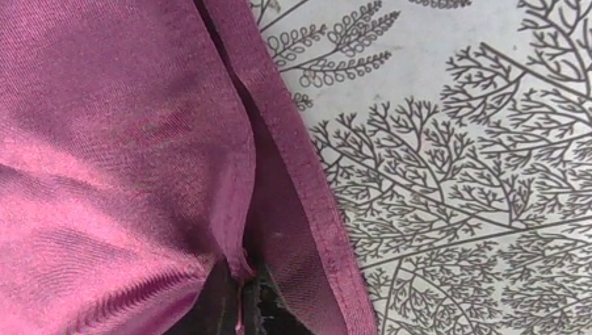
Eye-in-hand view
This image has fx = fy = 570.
| more remote of the spot at pixel (583, 263) and the spot at pixel (492, 75) | spot at pixel (583, 263) |
| shallower of the spot at pixel (336, 147) and the spot at pixel (473, 1) | spot at pixel (473, 1) |
| lens-to-spot at pixel (411, 12) distance (inches) | 4.2 |
| farther from camera (the spot at pixel (5, 273) vs the spot at pixel (574, 25)) | spot at pixel (5, 273) |
| Euclidean distance the spot at pixel (492, 75) to the spot at pixel (5, 273) (inches) | 5.8 |
